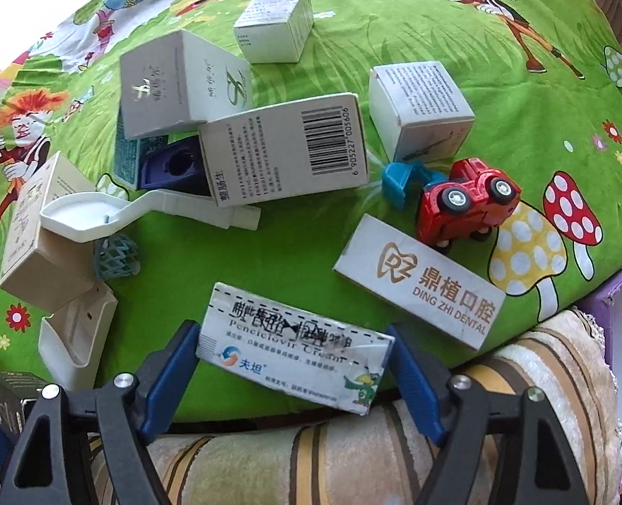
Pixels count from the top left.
1. distance from the red toy car at (464, 205) to the barcode box at (285, 150) in metres? Answer in a sentence.
The estimated distance from the barcode box at (285, 150) to the red toy car at (464, 205) is 0.076 m.
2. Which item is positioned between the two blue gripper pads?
The Penciclovir Cream box is between the two blue gripper pads.
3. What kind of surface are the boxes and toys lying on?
A green cloth with cartoon prints
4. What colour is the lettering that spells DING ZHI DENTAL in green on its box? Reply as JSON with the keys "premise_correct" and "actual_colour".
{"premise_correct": false, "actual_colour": "orange-brown"}
5. camera to the red toy car at (464, 205) distance pls
Measure in metres. Answer in a sentence.
Relative to the camera, the red toy car at (464, 205) sits at a depth of 0.102 m.
6. Given the white dental box at (418, 283) and pixel (308, 91), return the one farther from the camera. Answer in a sentence.
Checking the white dental box at (418, 283) against pixel (308, 91), the farther from the camera turns out to be pixel (308, 91).
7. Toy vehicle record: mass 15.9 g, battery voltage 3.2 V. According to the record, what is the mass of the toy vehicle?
The toy vehicle's mass is 15.9 g.
8. distance from camera to the barcode box at (285, 150) in metres? Answer in a sentence.
From where the picture was taken, the barcode box at (285, 150) is about 0.108 m away.
